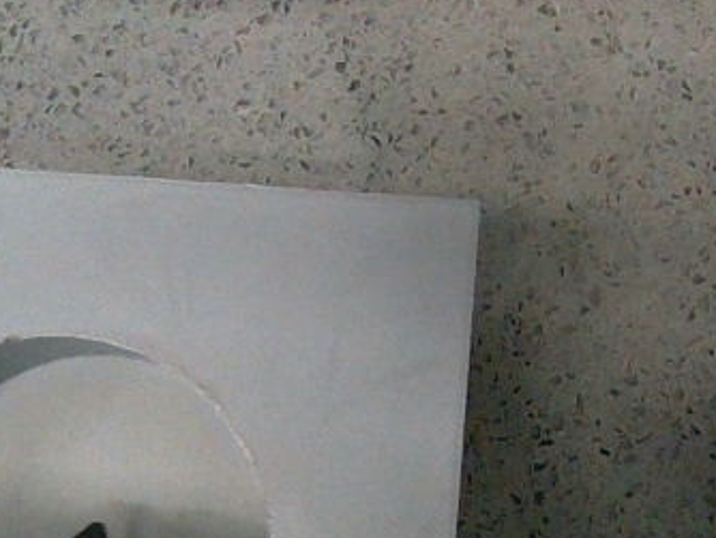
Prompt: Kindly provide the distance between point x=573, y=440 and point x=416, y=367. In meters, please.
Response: 0.085 m.

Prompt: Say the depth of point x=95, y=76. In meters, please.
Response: 0.192 m.

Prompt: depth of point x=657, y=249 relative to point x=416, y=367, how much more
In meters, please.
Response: 0.082 m.

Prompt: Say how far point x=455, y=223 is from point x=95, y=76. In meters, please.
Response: 0.122 m.

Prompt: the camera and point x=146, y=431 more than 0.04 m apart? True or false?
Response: True.

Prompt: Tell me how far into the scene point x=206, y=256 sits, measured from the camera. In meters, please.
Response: 0.099 m.

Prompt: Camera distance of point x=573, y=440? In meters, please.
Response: 0.167 m.

